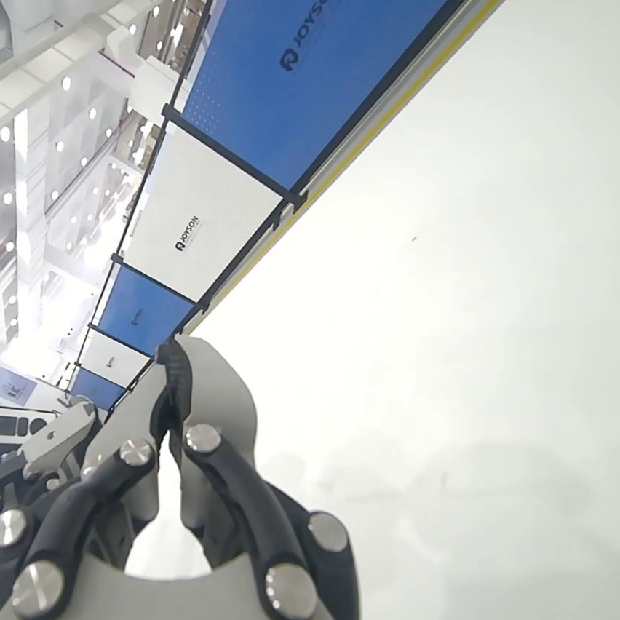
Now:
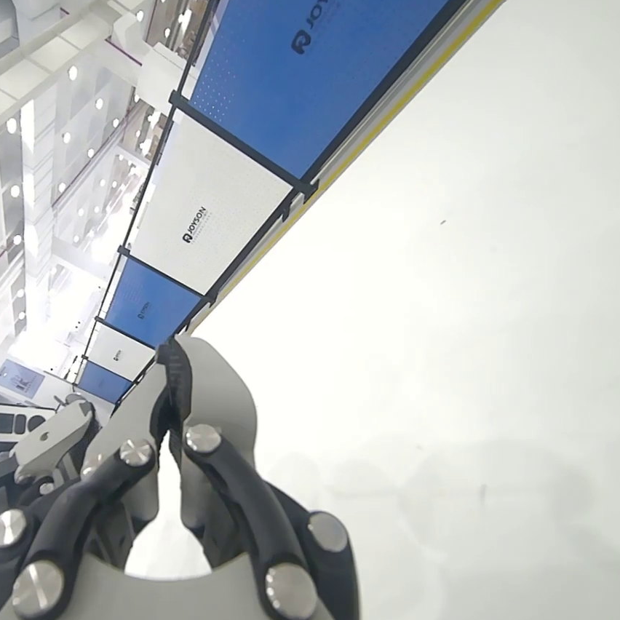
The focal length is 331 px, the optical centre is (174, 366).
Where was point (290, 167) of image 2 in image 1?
[279, 179]
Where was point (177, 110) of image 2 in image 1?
[169, 122]
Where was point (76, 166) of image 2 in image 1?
[69, 174]
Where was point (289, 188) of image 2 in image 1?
[279, 198]
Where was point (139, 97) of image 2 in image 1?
[132, 108]
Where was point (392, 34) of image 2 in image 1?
[376, 53]
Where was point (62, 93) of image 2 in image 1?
[55, 103]
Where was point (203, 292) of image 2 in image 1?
[195, 300]
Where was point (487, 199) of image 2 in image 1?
[460, 212]
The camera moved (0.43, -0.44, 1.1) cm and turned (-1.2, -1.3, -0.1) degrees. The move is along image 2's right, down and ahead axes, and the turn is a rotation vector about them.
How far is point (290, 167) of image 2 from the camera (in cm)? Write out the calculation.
In image 1: (279, 179)
Lens distortion: small
Corrected for the turn = (279, 179) rotated by (1.2, 1.3, 0.1) degrees = (289, 168)
Shift in x = 289 - 290 = -1 px, too small to triangulate
Depth by eye ≈ 218.4 cm
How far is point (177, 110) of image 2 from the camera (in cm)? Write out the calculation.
In image 1: (169, 122)
Lens distortion: small
Corrected for the turn = (169, 122) rotated by (1.2, 1.3, 0.1) degrees = (177, 111)
Shift in y = 111 - 110 = 1 px, too small to triangulate
Depth by eye ≈ 207.5 cm
